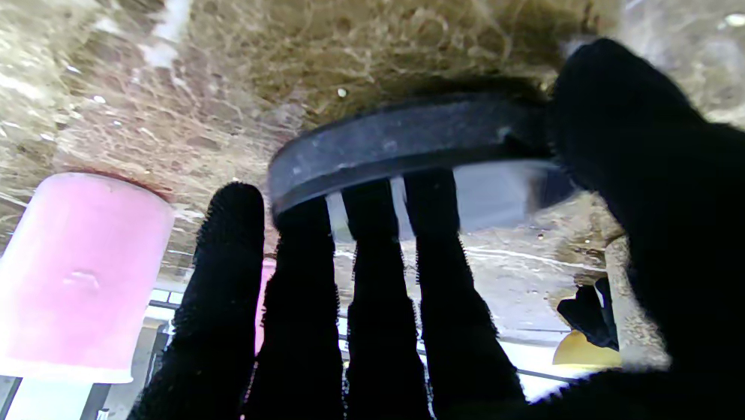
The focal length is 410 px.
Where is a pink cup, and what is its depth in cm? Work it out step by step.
Pixel: (58, 273)
Edge pixels: (33, 378), (88, 172)
Size in pixels = √((88 − 33)² + (378 − 172)²) = 213 px
True size ≈ 8.0 cm
Distance = focal length × true size / size in pixels = 410 × 8.0 / 213 = 15.4 cm
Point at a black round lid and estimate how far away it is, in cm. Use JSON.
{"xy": [404, 137], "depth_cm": 8.3}
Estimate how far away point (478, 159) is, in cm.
8.4
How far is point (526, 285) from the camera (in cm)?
28.4
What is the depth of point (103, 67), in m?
0.112
